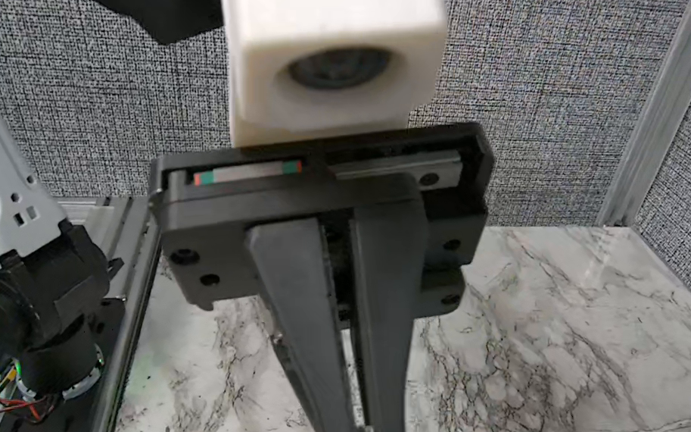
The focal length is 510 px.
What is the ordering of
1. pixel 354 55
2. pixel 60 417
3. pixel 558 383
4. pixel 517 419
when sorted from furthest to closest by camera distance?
pixel 558 383 → pixel 517 419 → pixel 60 417 → pixel 354 55

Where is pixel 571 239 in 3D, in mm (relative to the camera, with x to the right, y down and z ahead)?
(344, 36, 758)

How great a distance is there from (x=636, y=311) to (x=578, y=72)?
0.33 metres

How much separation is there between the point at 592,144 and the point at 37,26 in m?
0.78

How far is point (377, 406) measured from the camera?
0.404 feet

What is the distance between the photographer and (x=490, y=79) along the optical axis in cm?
73.3

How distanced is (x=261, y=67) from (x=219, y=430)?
1.417 ft

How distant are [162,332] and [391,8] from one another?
526 mm

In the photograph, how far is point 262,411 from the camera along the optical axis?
46.6 centimetres

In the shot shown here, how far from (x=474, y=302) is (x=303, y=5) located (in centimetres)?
58.6

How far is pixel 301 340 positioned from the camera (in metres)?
0.13

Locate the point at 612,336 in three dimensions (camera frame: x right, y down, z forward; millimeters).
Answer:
(322, 136, 588)

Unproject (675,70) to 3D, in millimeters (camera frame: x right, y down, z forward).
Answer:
(479, -193, 740)

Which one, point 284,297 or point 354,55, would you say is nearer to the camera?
point 354,55

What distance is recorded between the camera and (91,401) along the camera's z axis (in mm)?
450

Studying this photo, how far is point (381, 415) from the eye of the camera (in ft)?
0.40

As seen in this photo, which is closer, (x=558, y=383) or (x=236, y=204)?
(x=236, y=204)

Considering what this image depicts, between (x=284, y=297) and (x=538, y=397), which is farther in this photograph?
(x=538, y=397)

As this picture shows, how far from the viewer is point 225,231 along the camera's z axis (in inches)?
5.51

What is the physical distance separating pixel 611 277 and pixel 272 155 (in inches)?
26.26

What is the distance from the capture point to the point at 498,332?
1.899 ft

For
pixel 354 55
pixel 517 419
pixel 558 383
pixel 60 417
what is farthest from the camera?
pixel 558 383

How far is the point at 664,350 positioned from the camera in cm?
57.5
